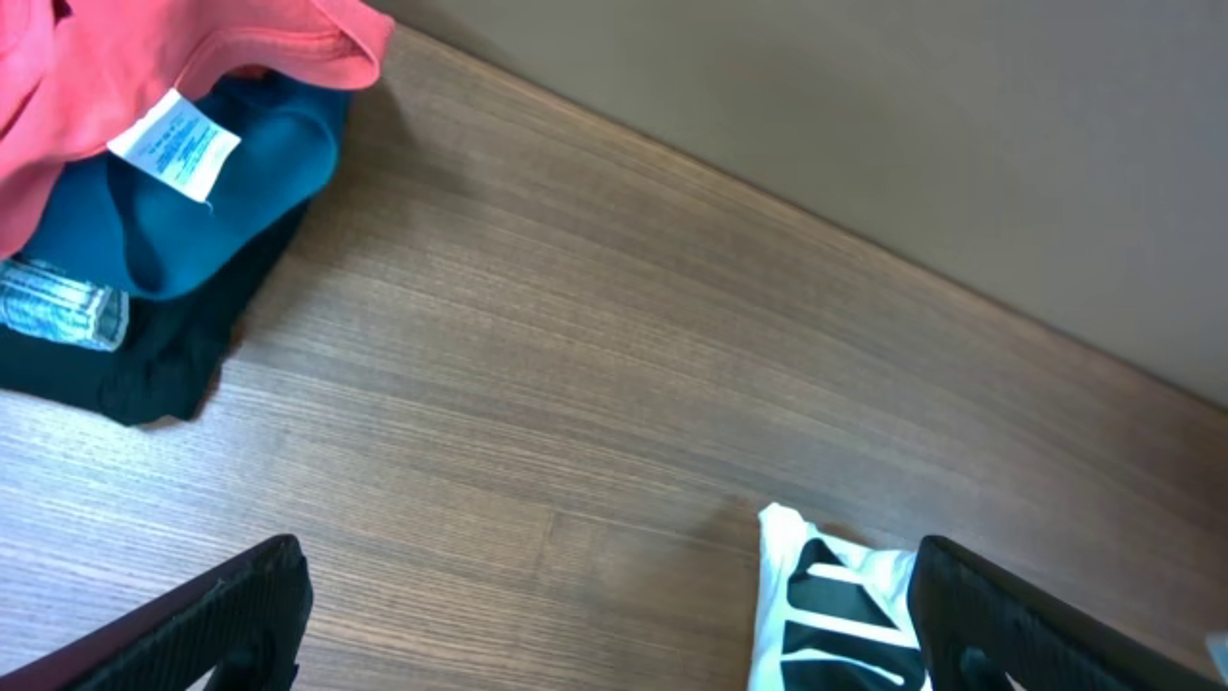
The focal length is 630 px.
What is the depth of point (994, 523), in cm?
50.9
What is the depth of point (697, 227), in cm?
47.3
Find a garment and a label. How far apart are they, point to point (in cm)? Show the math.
Garment: pixel (66, 309), depth ≈ 27.7 cm
Label: pixel (177, 144), depth ≈ 25.7 cm
Difference across the image ≈ 9.3 cm
Depth difference = 27.7 - 25.7 = 2.0 cm
Distance = √(difference across the image² + depth difference²) = √(9.3² + 2.0²) = 9.5 cm
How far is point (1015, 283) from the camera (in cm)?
53.1
